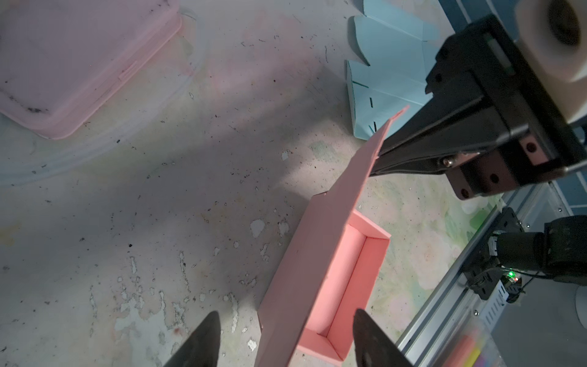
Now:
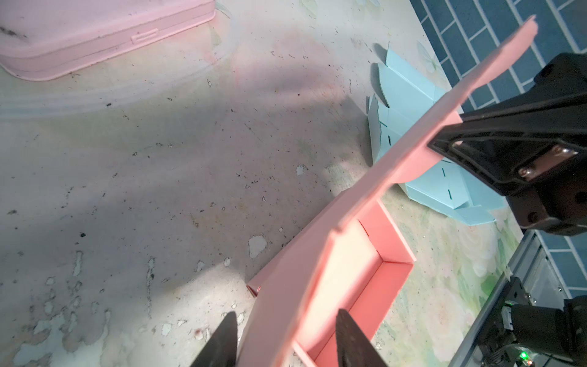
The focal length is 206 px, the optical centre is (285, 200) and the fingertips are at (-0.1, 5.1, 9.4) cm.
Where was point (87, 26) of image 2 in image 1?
[85, 83]
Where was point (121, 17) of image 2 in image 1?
[106, 65]
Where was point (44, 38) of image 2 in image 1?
[59, 106]
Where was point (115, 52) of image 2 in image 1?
[110, 94]
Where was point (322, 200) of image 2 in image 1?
[308, 177]
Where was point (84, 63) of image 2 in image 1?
[91, 111]
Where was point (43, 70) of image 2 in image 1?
[65, 129]
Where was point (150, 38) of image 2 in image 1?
[134, 70]
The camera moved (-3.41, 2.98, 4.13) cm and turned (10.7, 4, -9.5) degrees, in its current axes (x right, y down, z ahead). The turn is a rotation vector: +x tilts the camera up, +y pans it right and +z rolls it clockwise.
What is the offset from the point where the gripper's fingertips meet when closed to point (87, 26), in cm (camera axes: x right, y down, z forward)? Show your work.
Match in image 1: (85, 83)
Lens distortion: small
Without the rotation = (85, 83) rotated by (-10.7, -4, 9.5) degrees = (96, 93)
Shift in y = 93 − 26 = 67 px
Pixels from centre = 93 − 200 = -107 px
Depth = (focal length × move down − pixels from centre × move ahead) ÷ shift = (206 × 2.98 − (-107) × 4.13) ÷ 67 = (613.88 − (-441.91)) ÷ 67 = 1055.79 ÷ 67 = 15.8 cm
Right of the camera ≈ -15.1 cm
Down from the camera ≈ -12.5 cm
From the fingertips = (right, down, depth) − fingertips = (-15.1, -12.5, 15.8) − (-0.1, 5.1, 9.4) = (-15.0, -17.6, 6.4) cm
If I closed now, would that point be between the fingertips? no
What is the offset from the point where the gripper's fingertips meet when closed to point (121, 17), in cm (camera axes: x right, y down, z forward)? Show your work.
Match in image 1: (106, 65)
Lens distortion: small
Without the rotation = (106, 65) rotated by (-10.7, -4, 9.5) degrees = (122, 82)
Shift in y = 82 − 17 = 65 px
Pixels from centre = 82 − 200 = -118 px
Depth = (focal length × move down − pixels from centre × move ahead) ÷ shift = (206 × 2.98 − (-118) × 4.13) ÷ 65 = (613.88 − (-487.34)) ÷ 65 = 1101.22 ÷ 65 = 16.9 cm
Right of the camera ≈ -13.4 cm
Down from the camera ≈ -14.0 cm
From the fingertips = (right, down, depth) − fingertips = (-13.4, -14.0, 16.9) − (-0.1, 5.1, 9.4) = (-13.3, -19.1, 7.5) cm
If I closed now, would that point be between the fingertips? no
